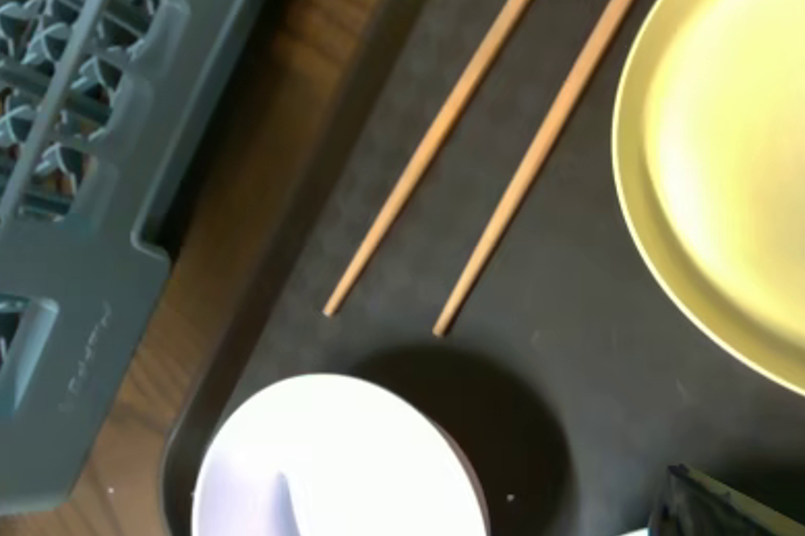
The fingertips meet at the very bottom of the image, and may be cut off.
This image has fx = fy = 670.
> How far to the side of the end effector does the round yellow plate at (793, 143) lie in cm? Number only. Count right as positive.
+16
> Which way should I jog the tool to line it up with the white bowl at (338, 501), left or right?
right
> depth of the round yellow plate at (793, 143)
Give it in cm. Number only.
22
> Given the gripper's current pointing direction, how far ahead of the fingertips is the white bowl at (338, 501) in cm? Number only.
15
